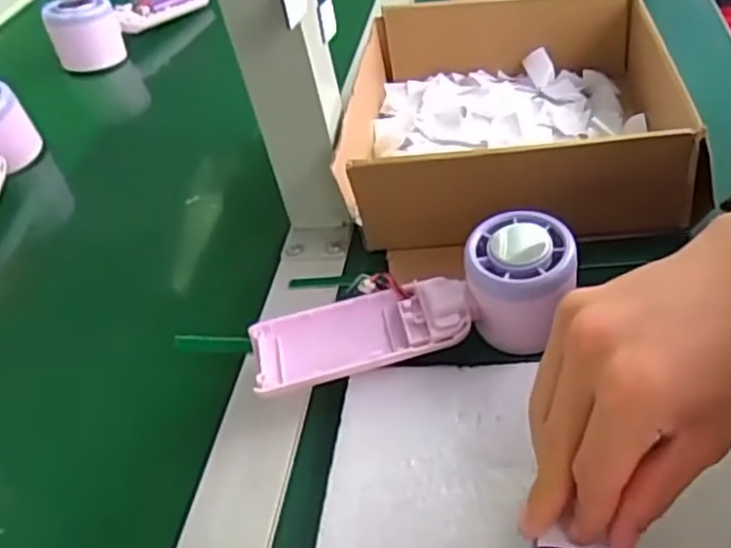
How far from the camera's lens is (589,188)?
39.0cm

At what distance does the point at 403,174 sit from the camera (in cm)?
39.4

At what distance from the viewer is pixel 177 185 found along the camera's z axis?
785 millimetres

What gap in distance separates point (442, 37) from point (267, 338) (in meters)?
0.287

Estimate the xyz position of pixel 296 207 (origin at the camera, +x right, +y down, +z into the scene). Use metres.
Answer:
(-0.041, -0.044, 0.471)

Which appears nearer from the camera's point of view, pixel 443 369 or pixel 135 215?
pixel 443 369

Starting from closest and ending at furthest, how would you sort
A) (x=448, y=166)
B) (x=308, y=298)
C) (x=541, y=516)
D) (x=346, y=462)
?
(x=541, y=516)
(x=346, y=462)
(x=448, y=166)
(x=308, y=298)

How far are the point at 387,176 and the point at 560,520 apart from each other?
202 mm

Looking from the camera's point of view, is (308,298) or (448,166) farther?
(308,298)

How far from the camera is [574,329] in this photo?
0.800 ft

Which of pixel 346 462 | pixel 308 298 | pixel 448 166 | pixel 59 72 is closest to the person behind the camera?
pixel 346 462

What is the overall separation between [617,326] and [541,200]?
174 millimetres

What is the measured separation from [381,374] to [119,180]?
48.8 cm

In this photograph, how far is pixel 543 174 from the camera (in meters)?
0.384

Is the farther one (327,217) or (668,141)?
(327,217)

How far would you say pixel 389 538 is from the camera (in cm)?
30.9

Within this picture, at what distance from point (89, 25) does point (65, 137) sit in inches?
4.31

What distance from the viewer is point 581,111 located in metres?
0.490

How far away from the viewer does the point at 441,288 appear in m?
0.373

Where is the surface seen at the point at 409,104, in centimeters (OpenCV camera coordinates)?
(3.3, -12.4, 51.9)

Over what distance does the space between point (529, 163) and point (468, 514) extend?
0.181 metres

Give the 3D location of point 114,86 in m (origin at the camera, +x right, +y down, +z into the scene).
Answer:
(-0.229, -0.179, 0.719)

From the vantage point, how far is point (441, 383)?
358 millimetres
